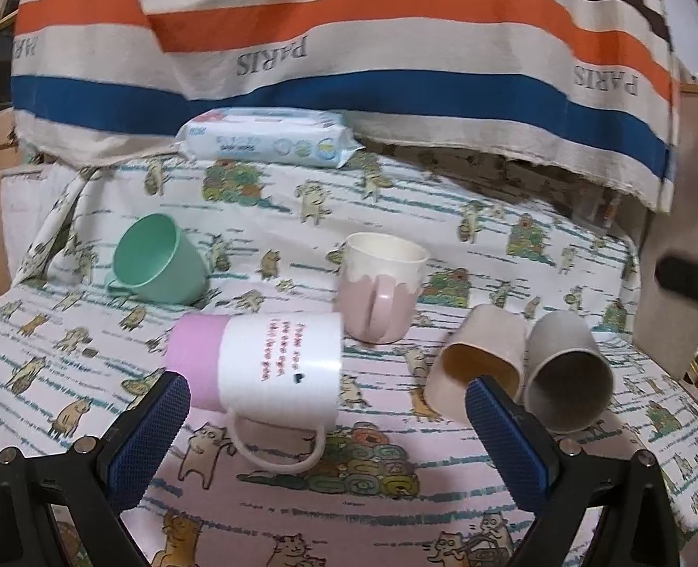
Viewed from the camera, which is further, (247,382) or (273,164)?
(273,164)

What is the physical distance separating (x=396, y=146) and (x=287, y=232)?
25.6cm

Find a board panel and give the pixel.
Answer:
(672, 190)

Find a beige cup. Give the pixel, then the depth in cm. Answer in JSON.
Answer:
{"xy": [491, 334], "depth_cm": 23.7}

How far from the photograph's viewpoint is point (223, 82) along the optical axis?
0.377 meters

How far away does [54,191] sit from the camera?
0.969 feet

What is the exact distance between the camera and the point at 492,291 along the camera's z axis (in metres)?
0.447

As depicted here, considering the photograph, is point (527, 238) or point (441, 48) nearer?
point (441, 48)

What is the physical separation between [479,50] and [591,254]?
1.178 feet

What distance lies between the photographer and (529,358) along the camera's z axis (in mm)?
256

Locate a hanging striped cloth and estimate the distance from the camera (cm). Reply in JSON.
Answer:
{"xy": [338, 31], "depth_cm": 34.0}

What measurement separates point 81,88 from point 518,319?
22.07 inches

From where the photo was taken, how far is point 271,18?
331mm

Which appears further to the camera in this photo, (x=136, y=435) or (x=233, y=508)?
(x=233, y=508)

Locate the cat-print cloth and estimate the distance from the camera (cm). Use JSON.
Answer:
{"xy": [327, 521], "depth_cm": 14.6}

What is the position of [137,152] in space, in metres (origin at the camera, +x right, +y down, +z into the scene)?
(-0.267, -0.168, 0.330)

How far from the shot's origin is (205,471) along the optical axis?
0.158 metres

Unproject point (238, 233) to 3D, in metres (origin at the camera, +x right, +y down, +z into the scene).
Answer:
(-0.131, -0.060, 0.373)

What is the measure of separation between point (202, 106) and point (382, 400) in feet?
1.442

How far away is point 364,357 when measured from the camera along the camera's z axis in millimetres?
302

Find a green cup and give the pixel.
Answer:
[159, 263]

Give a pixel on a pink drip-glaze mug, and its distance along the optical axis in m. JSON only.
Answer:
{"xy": [380, 292], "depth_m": 0.276}

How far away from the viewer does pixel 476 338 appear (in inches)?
8.90
